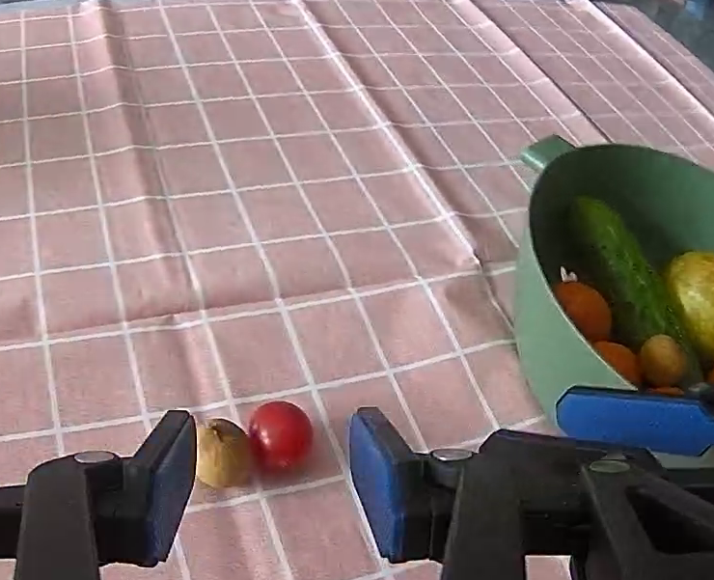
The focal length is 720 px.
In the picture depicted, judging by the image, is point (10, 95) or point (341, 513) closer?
point (341, 513)

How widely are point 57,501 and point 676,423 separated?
0.586ft

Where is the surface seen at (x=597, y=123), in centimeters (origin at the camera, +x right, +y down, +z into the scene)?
(19.9, -13.3, 55.6)

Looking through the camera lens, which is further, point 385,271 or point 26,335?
point 385,271

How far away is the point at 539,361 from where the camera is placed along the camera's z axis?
0.314 meters

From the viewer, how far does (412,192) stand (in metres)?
0.444

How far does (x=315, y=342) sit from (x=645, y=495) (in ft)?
0.878

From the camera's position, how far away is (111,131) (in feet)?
1.402

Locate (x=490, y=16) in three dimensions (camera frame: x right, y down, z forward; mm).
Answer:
(134, -261, 654)

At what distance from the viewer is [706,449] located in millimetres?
198

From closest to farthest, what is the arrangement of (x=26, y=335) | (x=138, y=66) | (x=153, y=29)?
(x=26, y=335)
(x=138, y=66)
(x=153, y=29)

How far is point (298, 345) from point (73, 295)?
0.114m

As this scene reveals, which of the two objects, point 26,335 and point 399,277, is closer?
point 26,335

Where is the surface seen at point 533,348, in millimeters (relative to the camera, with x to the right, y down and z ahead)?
(80, 27, 320)

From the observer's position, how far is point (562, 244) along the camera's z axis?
14.86 inches

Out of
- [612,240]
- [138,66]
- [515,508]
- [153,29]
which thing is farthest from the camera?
[153,29]

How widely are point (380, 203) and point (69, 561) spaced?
369mm

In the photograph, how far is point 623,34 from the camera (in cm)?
69.5

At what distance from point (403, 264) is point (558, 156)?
0.103 meters

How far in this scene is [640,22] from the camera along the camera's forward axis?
0.743 metres

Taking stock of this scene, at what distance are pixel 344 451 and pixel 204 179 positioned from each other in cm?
19.1

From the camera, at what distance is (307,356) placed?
1.131 ft

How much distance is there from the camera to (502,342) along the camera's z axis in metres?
0.372
